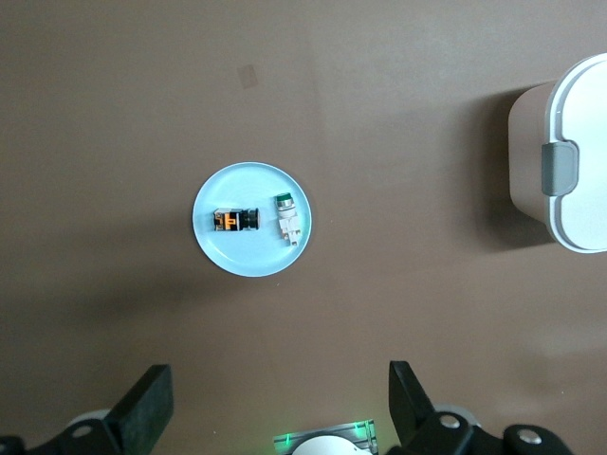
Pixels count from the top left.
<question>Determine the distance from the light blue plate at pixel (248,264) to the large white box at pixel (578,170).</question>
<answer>47cm</answer>
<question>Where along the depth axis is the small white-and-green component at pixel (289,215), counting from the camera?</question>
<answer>56cm</answer>
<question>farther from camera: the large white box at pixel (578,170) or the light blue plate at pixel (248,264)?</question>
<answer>The light blue plate</answer>
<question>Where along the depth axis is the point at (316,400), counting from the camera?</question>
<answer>69cm</answer>
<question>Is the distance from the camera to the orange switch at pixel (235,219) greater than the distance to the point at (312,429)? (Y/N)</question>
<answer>N</answer>
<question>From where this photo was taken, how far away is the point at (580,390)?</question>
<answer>70cm</answer>
